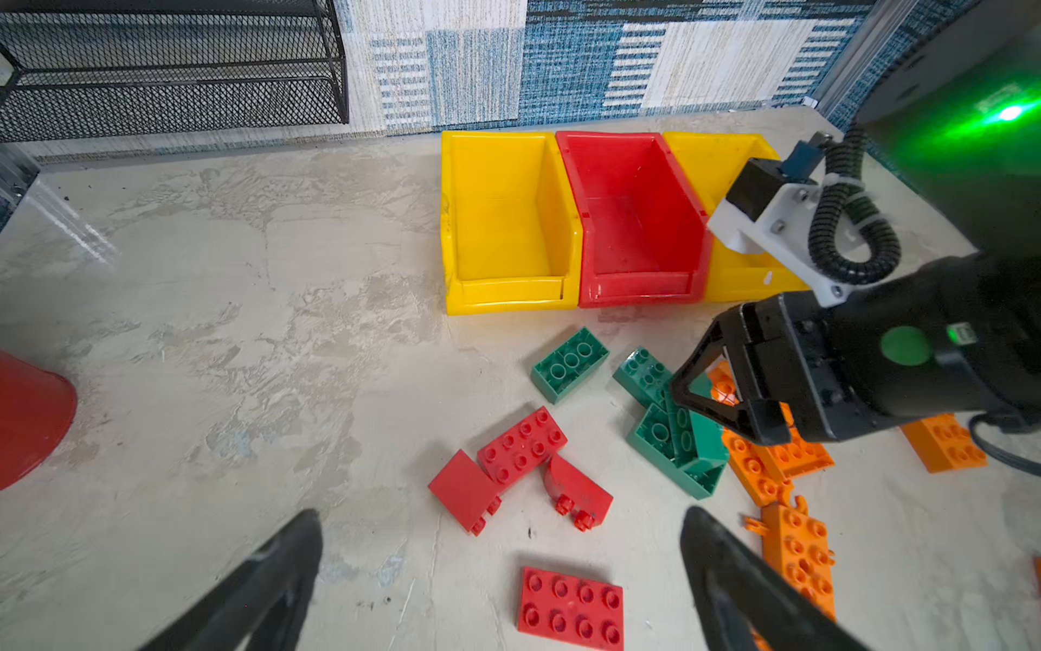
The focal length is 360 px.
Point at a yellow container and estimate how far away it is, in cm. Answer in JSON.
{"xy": [511, 224], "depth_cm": 41.8}
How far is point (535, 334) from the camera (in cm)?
34.8
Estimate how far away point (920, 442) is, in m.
0.31
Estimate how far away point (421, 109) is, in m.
0.52
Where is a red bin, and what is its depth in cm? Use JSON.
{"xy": [648, 242], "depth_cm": 41.6}
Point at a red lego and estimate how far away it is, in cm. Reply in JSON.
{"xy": [569, 608], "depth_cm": 22.5}
